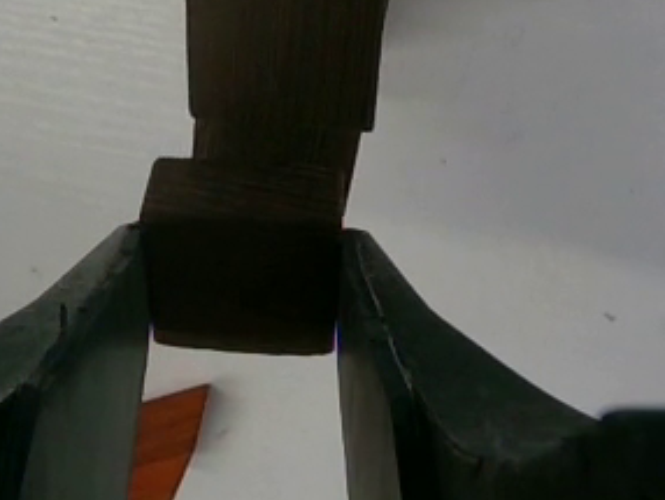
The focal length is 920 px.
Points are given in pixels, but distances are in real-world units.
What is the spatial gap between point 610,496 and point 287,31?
10.4 cm

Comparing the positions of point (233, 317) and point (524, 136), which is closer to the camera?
point (233, 317)

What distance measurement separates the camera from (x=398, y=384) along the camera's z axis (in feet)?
0.283

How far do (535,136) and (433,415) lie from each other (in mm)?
179

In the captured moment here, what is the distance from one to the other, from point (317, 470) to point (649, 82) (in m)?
0.182

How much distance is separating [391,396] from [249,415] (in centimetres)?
24.5

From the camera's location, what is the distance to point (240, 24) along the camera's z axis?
13.1 centimetres

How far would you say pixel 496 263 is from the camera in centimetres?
27.3

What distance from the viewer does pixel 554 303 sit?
0.281 meters

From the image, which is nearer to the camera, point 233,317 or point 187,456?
point 233,317

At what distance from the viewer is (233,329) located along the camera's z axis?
0.149 metres

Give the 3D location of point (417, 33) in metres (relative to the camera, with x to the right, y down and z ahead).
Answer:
(0.021, -0.055, 0.228)

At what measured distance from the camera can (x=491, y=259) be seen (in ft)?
0.893

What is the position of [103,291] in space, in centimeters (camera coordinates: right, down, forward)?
(-2.8, 0.5, 11.2)

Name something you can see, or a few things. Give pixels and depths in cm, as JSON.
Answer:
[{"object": "dark brown block", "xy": [242, 238], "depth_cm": 13.9}]

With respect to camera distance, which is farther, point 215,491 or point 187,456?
point 215,491

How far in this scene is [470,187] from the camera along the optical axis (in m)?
0.257

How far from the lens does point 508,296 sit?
28.0 centimetres
